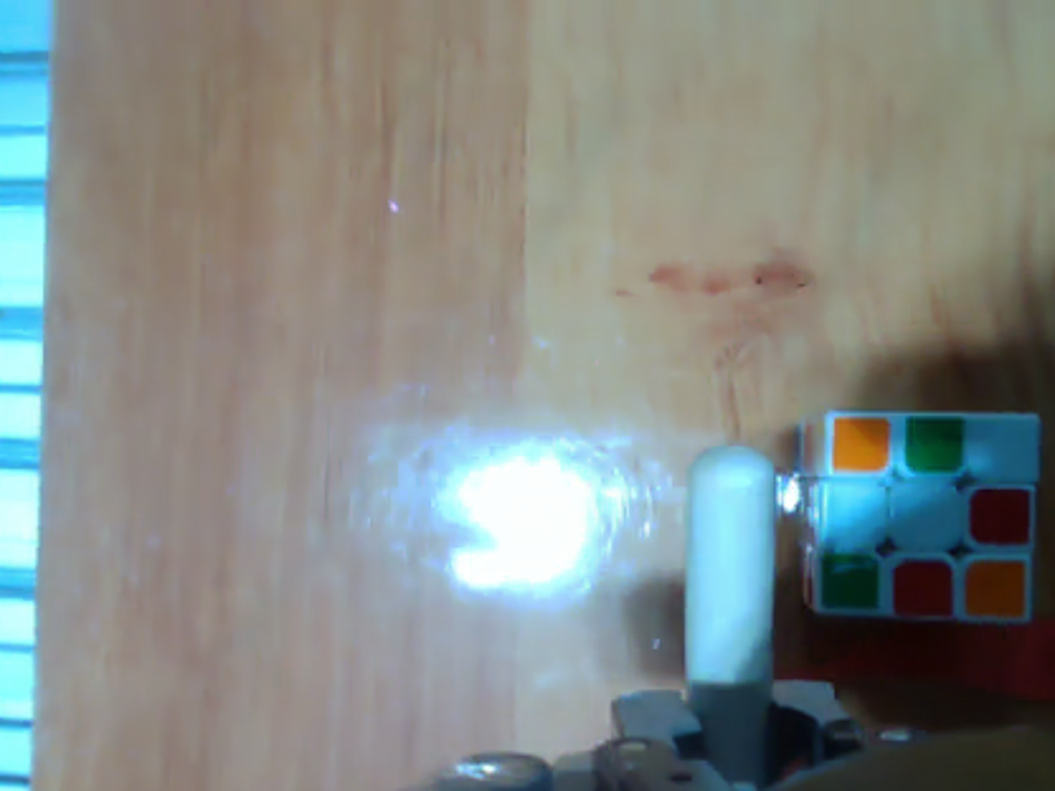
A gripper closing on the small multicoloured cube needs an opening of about 5.7 centimetres.
